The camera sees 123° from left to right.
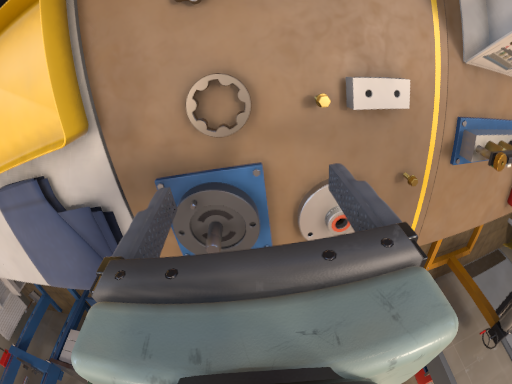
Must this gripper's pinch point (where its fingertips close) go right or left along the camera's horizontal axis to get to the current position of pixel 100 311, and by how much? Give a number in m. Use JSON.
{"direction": "left", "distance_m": 0.044}

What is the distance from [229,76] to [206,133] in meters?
0.074

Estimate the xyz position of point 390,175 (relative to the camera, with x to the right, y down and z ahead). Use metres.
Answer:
(0.213, -0.026, 0.336)

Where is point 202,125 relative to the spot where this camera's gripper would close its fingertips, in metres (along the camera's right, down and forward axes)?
(-0.060, -0.077, 0.110)

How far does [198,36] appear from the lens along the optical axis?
232 mm

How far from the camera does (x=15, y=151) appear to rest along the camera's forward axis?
0.269 meters

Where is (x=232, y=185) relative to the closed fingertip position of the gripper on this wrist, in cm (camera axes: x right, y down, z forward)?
(-2.8, -0.6, 15.5)

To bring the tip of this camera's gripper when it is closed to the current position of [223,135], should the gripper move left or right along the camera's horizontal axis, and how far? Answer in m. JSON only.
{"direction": "left", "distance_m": 0.035}

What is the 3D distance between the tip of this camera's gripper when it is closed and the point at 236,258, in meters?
0.093

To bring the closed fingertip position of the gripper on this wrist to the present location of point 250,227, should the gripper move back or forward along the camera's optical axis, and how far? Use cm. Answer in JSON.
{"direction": "forward", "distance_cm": 16.3}

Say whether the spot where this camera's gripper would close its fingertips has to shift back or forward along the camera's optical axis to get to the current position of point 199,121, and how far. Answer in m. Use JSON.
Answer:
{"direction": "forward", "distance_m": 0.107}

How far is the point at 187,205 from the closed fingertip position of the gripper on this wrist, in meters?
0.166

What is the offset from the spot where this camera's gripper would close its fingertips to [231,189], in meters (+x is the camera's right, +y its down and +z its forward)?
(-0.028, 0.000, 0.145)

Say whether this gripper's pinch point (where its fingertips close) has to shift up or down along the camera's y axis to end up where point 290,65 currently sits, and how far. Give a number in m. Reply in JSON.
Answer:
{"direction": "up", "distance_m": 0.149}

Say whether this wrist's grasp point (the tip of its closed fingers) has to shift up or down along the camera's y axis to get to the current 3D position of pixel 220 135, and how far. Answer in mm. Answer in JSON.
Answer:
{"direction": "up", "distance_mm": 66}

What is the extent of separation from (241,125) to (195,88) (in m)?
0.071

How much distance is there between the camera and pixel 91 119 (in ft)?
0.880

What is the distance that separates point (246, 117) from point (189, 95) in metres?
0.073

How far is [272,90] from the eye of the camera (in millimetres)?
271

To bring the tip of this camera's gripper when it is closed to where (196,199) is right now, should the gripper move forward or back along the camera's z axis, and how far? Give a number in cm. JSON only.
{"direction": "forward", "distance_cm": 13.7}
